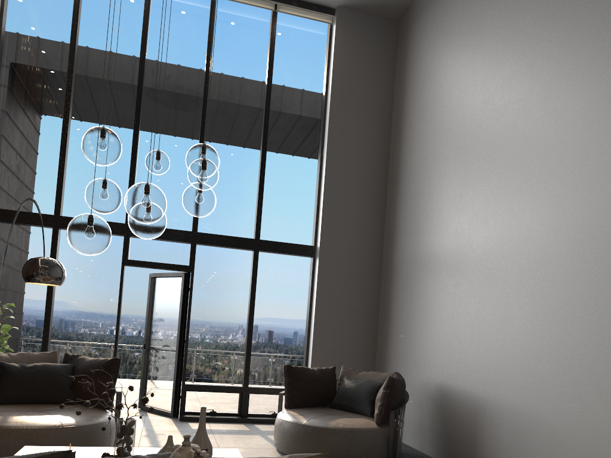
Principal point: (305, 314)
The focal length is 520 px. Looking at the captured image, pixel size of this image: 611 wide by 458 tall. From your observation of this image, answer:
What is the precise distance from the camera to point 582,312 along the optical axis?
3.83 meters

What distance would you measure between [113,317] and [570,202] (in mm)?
5442

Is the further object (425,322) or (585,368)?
(425,322)

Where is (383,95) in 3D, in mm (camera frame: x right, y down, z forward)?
(1143, -3182, 7611)

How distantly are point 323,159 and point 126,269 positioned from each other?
18055mm

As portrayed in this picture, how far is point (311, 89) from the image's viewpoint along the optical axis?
300 inches

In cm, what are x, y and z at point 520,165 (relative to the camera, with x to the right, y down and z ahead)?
(192, -133, 468)

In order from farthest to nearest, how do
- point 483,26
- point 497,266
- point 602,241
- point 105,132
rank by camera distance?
1. point 483,26
2. point 497,266
3. point 602,241
4. point 105,132

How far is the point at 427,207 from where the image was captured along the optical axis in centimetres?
633

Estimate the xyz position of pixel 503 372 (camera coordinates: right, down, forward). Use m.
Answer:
(1.77, 0.52, 4.66)

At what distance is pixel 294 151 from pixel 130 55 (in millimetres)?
2501

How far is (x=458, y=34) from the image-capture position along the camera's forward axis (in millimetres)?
5943

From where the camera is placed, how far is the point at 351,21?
750cm

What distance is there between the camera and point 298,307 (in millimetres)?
7499

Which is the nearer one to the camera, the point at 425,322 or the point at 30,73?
the point at 425,322

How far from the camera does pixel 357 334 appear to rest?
743 centimetres

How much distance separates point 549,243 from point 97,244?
3407 millimetres

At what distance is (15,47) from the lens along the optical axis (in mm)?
6612

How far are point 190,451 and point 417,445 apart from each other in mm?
5225

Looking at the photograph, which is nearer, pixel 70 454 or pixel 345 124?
pixel 70 454

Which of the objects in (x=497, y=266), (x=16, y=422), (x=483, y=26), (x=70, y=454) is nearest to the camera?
(x=70, y=454)

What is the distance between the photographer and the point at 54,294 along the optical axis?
668 centimetres

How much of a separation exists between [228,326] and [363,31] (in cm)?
467
